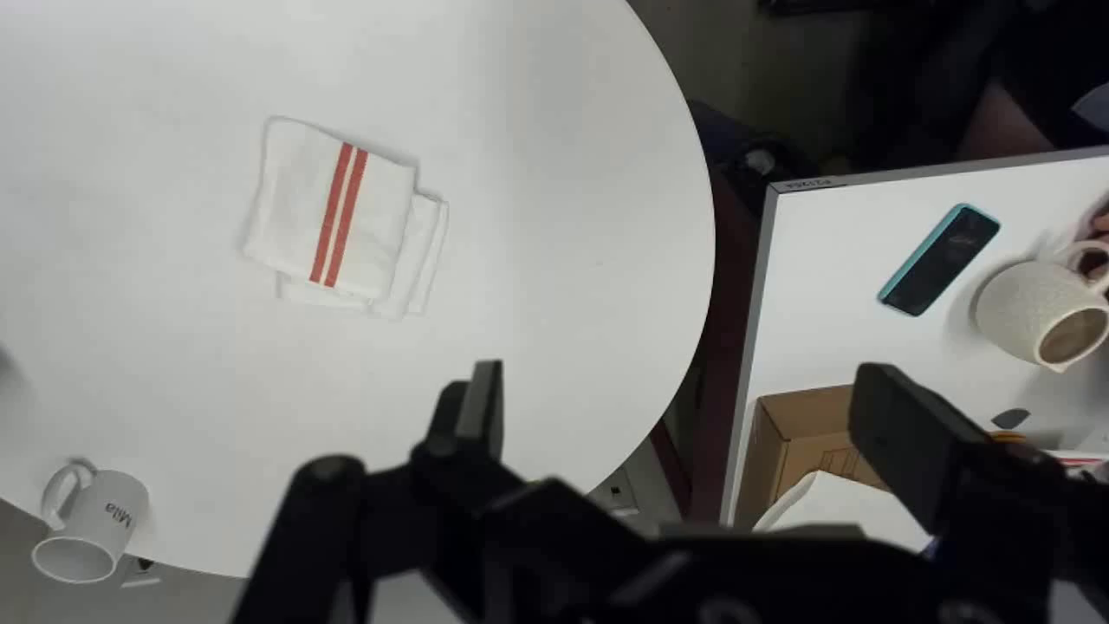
the cloth at (336, 191) span across:
13.6 centimeters
